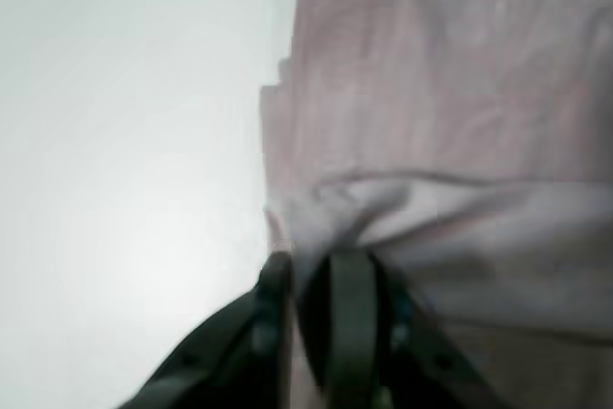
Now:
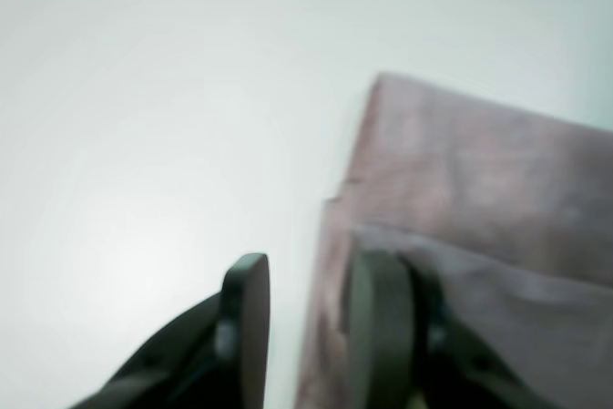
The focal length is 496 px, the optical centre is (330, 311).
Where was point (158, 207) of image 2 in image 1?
[105, 153]
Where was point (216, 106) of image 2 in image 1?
[151, 17]
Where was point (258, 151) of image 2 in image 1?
[208, 65]
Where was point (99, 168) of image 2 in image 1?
[33, 118]
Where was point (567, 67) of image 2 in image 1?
out of view
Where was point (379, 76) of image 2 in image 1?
out of view
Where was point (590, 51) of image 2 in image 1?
out of view
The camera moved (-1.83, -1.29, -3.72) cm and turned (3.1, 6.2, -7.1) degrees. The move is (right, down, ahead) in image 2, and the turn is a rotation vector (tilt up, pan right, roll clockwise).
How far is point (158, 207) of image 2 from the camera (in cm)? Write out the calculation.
In image 1: (105, 153)
Lens distortion: small
Corrected for the turn = (105, 153) rotated by (-3.1, -6.2, 7.1) degrees = (63, 144)
Parallax in x = 63 − 158 = -95 px
Pixels from centre = 63 − 330 = -267 px
Depth = (focal length × move right − pixels from centre × move ahead) / parallax = (496 × (-1.83) − (-267) × (-3.72)) / (-95) = (-907.68 − 993.24) / (-95) = -1900.92 / (-95) = 20.0 cm
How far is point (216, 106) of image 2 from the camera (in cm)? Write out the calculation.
In image 1: (151, 17)
Lens distortion: small
Corrected for the turn = (151, 17) rotated by (-3.1, -6.2, 7.1) degrees = (132, 18)
Parallax in y = 18 − 106 = -88 px
Pixels from centre = 18 − 311 = -293 px
Depth = (focal length × move down − pixels from centre × move ahead) / parallax = (496 × (-1.29) − (-293) × (-3.72)) / (-88) = (-639.84 − 1089.96) / (-88) = -1729.8 / (-88) = 19.7 cm
